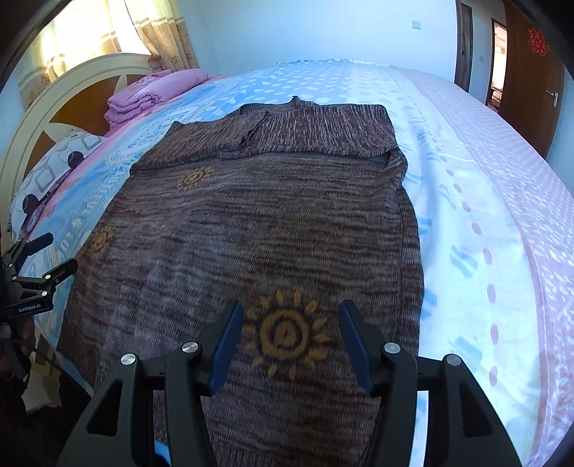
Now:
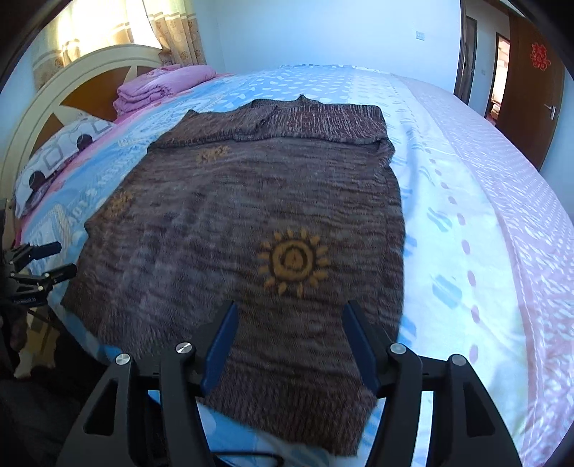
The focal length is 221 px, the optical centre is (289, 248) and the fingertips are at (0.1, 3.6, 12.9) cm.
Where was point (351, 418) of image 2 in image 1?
out of view
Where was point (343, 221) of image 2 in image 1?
[347, 277]
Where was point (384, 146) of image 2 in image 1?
[395, 159]
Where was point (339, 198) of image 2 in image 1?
[342, 241]
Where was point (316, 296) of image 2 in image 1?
[312, 380]
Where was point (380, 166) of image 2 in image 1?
[391, 189]
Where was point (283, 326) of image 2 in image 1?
[275, 409]
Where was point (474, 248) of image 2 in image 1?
[500, 293]
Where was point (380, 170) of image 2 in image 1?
[392, 194]
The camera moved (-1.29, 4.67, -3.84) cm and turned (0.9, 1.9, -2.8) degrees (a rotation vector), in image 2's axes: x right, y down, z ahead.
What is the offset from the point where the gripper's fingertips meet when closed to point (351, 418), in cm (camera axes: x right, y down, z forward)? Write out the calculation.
Match in image 1: out of view, so can't triangulate
Depth: about 10.5 cm
Right of the camera: about 3.9 cm
Down from the camera: about 10.8 cm
From the fingertips = (right, down, depth) - fingertips = (3.9, 10.8, 10.5) - (0.1, 3.6, 12.9) = (3.8, 7.2, -2.4) cm
Would the fingertips close on that exact spot? no
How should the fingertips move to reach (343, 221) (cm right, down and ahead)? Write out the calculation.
Match in image 1: (347, 277)
Lens distortion: small
With the camera's turn undone = (347, 277) rotated by (-0.9, -1.9, 2.8) degrees = (338, 283)
Shift in y = 283 - 221 = 62 px
Pixels from centre = 283 - 248 = 35 px
Depth = (focal length * move down - pixels from centre * move ahead) / shift = (221 * 4.67 - 35 * (-3.84)) / 62 = (1032.07 - (-134.4)) / 62 = 1166.47 / 62 = 18.8 cm
Right of the camera = (x - centre x) * depth / focal length = (343 - 289) * 18.8 / 221 = 4.6 cm
Down from the camera = (y - centre y) * depth / focal length = (221 - 248) * 18.8 / 221 = -2.3 cm
From the fingertips = (right, down, depth) - fingertips = (4.6, -2.3, 18.8) - (0.1, 3.6, 12.9) = (4.5, -5.9, 5.9) cm
Would the fingertips close on that exact spot? no
